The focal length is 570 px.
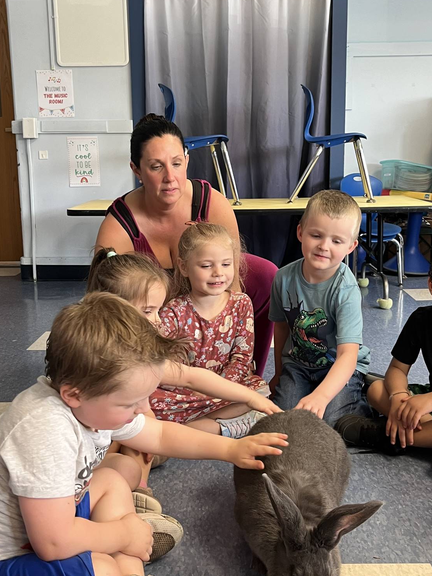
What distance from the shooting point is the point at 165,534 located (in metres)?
1.11

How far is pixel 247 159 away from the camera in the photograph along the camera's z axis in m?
3.83

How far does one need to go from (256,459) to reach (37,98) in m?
3.28

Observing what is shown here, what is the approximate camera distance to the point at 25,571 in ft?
2.66

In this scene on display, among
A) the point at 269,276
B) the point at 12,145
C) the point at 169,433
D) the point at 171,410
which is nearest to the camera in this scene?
the point at 169,433

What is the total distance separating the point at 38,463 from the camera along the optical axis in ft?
2.54

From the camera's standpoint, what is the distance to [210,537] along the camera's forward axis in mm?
1206

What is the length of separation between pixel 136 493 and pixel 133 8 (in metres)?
3.27

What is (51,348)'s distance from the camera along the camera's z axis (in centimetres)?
84

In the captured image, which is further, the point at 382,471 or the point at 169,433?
the point at 382,471

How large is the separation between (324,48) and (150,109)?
1.19 metres

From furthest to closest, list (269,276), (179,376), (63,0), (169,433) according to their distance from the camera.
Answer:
(63,0) → (269,276) → (179,376) → (169,433)

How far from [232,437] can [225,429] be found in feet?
0.21

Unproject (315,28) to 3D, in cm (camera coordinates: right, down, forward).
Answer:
(65, -168, 366)

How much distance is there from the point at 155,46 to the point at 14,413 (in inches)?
131

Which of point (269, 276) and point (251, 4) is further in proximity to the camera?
point (251, 4)

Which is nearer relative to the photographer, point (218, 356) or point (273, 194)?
point (218, 356)

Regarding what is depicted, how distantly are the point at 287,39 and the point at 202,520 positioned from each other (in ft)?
10.6

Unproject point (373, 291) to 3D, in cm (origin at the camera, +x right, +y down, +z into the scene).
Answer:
(92, 2, 334)

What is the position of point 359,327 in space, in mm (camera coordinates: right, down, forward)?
(382, 105, 1512)

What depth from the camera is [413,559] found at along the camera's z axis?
3.63ft

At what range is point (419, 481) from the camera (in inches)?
54.3

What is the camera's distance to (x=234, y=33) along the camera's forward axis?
143 inches
